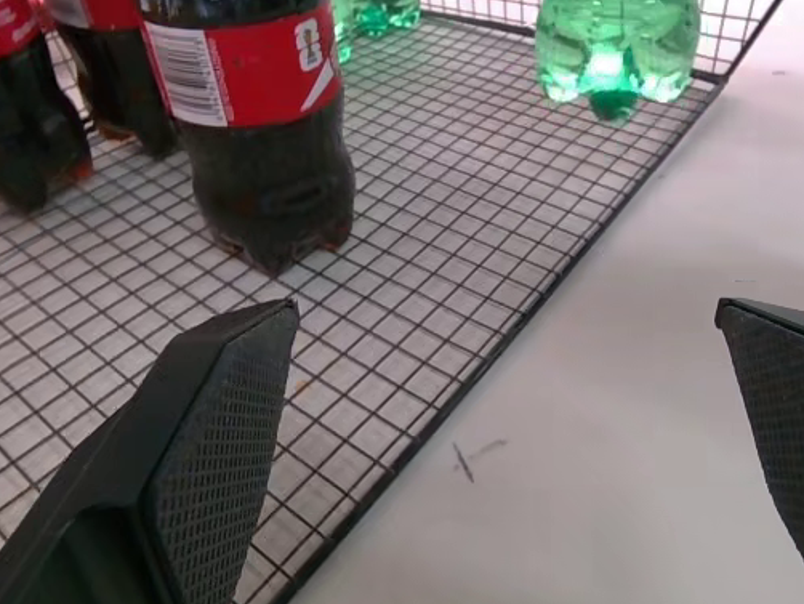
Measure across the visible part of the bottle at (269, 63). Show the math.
Real span ~ 5.8 cm
Endpoints: (160, 83), (335, 52)
Span in pixels = sqrt((335 - 160)**2 + (83 - 52)**2) = 178 px
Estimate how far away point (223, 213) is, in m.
0.237
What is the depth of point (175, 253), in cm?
26.0
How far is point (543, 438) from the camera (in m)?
0.190
